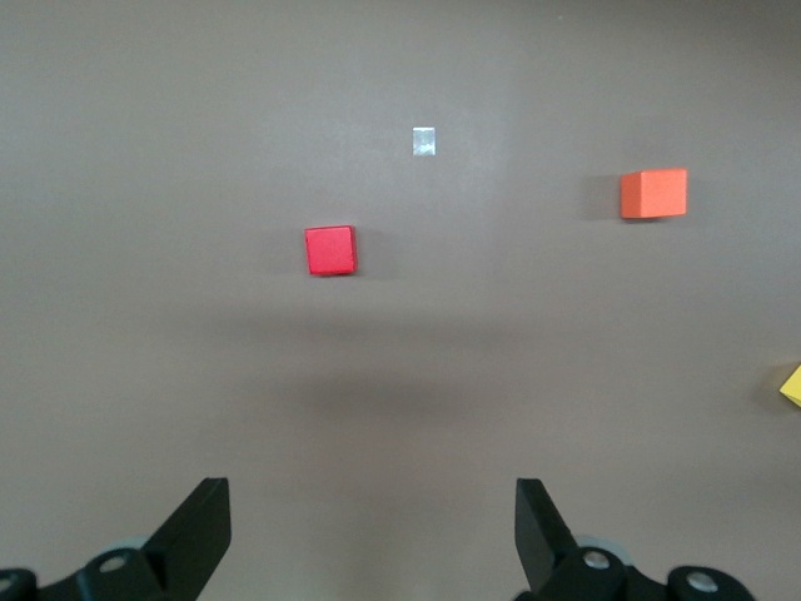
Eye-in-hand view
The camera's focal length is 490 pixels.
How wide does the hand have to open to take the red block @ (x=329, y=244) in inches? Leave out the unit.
2.1
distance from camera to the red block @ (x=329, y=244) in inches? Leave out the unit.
19.9
